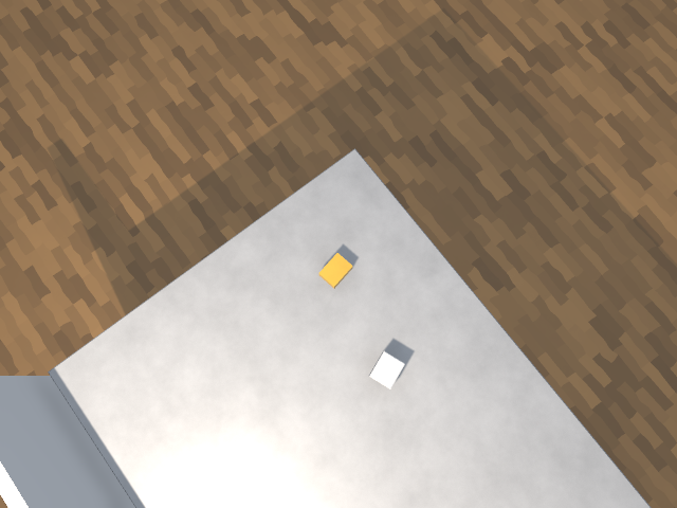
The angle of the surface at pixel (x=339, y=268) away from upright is 90°.
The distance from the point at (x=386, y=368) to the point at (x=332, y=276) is 176mm.
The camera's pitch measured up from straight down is 12°.
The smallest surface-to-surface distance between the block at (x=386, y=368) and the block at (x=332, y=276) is 134mm.
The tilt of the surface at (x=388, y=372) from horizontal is 0°.
